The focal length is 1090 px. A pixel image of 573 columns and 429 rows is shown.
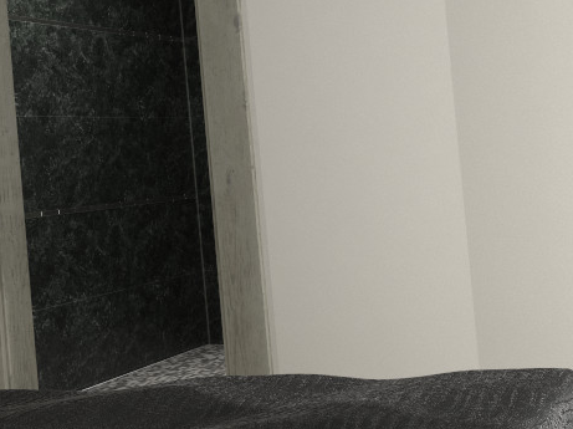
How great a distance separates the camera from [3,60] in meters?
4.85

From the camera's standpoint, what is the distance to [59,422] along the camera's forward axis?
76.4 inches

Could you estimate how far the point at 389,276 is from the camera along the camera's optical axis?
3.77 metres

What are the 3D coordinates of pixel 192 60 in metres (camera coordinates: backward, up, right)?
(-8.02, 1.11, -0.66)

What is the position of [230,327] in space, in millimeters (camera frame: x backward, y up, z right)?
(-4085, -402, -189)

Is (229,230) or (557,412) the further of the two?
(229,230)

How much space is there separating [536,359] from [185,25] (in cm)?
511

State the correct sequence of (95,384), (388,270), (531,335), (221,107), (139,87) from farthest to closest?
(139,87) → (95,384) → (221,107) → (388,270) → (531,335)

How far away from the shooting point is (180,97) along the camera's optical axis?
8.02m

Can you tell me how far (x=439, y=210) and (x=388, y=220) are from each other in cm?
19

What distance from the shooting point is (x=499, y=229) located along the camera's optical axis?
11.7ft

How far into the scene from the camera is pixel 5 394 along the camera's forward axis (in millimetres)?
2348

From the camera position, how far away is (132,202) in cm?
745

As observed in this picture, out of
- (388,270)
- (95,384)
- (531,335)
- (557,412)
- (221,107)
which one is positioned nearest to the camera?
(557,412)

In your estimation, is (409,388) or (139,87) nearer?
(409,388)

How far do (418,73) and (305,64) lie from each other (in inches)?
16.7

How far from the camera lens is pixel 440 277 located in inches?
145

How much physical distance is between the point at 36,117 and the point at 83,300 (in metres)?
1.13

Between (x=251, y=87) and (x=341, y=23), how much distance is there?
41 centimetres

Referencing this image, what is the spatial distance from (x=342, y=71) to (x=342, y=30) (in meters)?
0.14

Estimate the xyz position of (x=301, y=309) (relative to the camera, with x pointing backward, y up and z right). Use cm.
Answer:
(-393, -33, 6)

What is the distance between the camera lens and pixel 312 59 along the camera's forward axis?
3842 millimetres

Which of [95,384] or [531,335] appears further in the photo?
[95,384]
